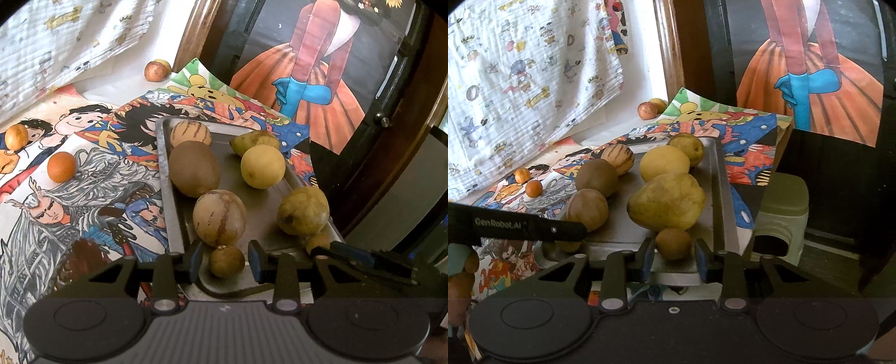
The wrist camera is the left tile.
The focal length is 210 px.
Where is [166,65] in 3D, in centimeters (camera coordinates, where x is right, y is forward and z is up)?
(-17.1, 50.2, 37.3)

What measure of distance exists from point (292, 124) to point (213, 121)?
18.4cm

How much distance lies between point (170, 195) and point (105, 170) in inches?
3.26

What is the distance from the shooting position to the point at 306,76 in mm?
696

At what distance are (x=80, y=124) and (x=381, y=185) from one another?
3.197 feet

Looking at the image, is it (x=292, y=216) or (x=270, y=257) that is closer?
(x=270, y=257)

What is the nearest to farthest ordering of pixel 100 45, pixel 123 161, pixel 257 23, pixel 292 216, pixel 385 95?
pixel 292 216 → pixel 123 161 → pixel 100 45 → pixel 257 23 → pixel 385 95

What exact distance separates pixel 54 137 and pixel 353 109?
1.002 m

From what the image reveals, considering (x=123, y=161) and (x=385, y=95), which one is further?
(x=385, y=95)

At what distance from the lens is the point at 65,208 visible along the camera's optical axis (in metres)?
0.144

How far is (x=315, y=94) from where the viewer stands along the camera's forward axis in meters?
0.736

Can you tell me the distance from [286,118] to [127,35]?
0.517 m

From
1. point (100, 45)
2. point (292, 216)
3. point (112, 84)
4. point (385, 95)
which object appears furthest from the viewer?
point (385, 95)

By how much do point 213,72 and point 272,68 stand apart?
0.243 meters

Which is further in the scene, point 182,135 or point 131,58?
point 131,58

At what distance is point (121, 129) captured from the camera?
263mm

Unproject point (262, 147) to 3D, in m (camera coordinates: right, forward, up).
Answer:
(0.046, 0.251, 0.058)

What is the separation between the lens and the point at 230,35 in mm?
645

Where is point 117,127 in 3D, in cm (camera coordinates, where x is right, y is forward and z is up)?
(-15.8, 26.5, 9.7)

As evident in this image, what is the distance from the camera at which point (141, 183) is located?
8.02 inches

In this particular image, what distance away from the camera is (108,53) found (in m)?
0.301

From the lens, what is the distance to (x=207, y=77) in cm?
57.2

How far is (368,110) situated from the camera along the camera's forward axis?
715 millimetres
